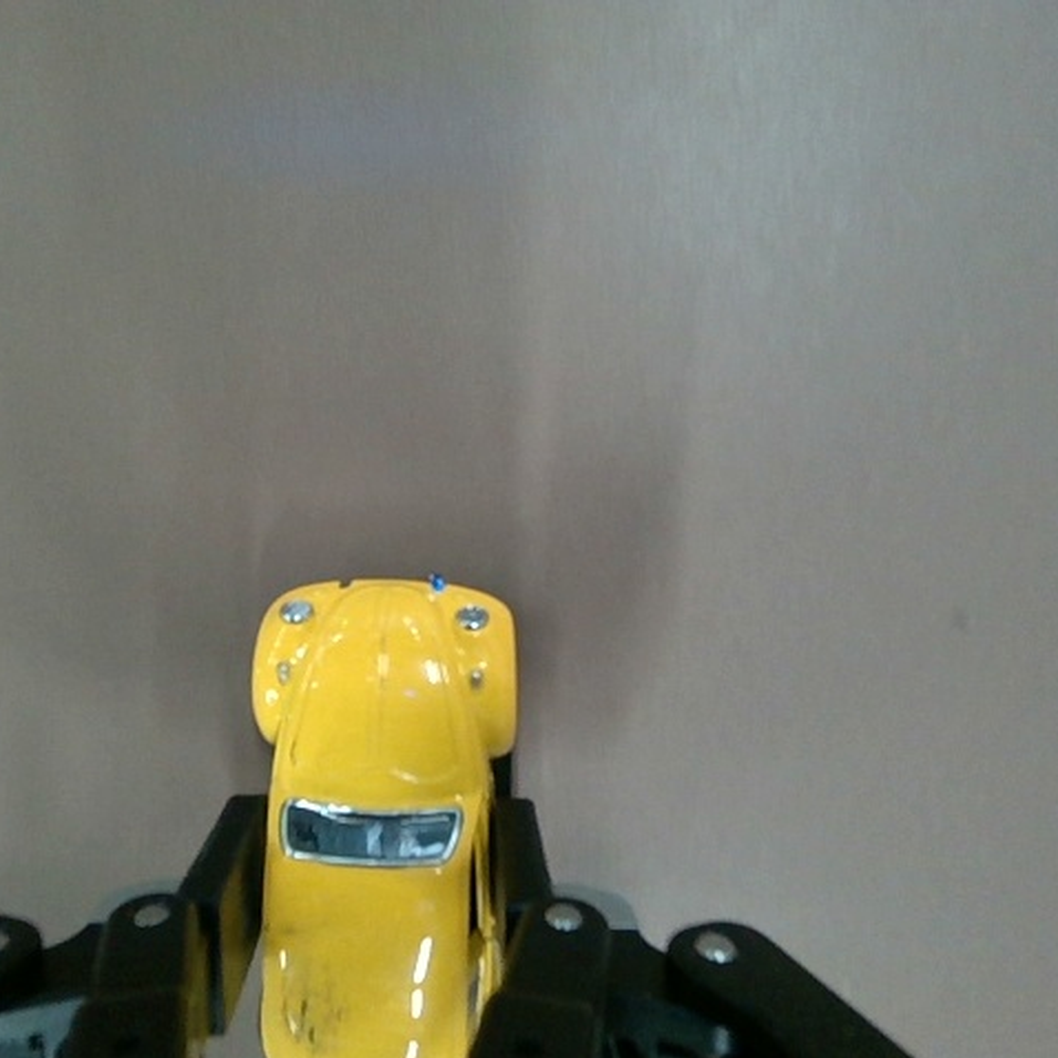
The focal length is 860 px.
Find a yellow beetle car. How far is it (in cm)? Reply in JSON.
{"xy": [384, 676], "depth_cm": 14.0}
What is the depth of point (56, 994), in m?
0.108
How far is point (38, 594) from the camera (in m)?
0.168
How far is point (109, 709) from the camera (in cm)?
17.0
